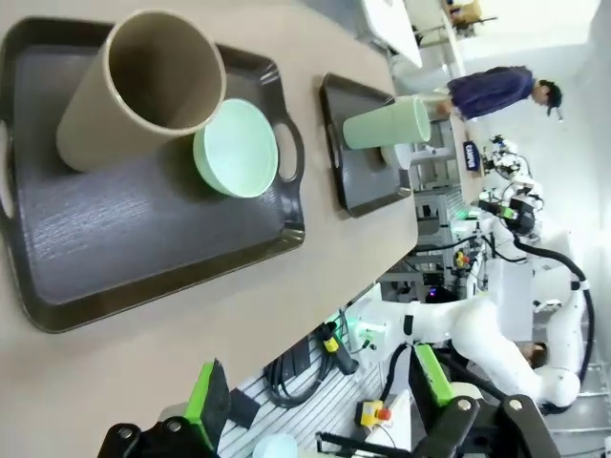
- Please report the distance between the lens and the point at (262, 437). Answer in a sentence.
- It's 0.64m away.
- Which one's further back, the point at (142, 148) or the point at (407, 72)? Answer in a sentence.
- It's the point at (407, 72).
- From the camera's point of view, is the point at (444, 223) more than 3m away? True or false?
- False
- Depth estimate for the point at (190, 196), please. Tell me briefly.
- About 0.38m from the camera.
